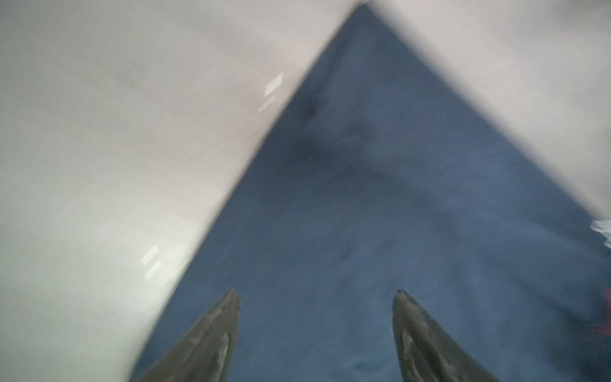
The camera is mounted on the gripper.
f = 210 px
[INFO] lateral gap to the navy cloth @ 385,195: Right 7.5 centimeters.
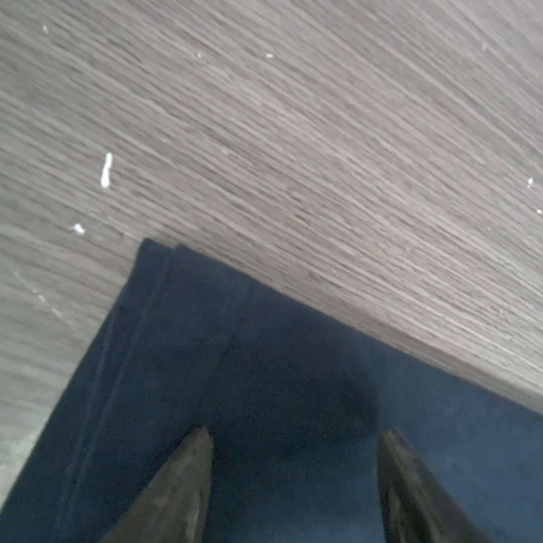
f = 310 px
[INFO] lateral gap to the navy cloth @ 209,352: Left 2.3 centimeters.
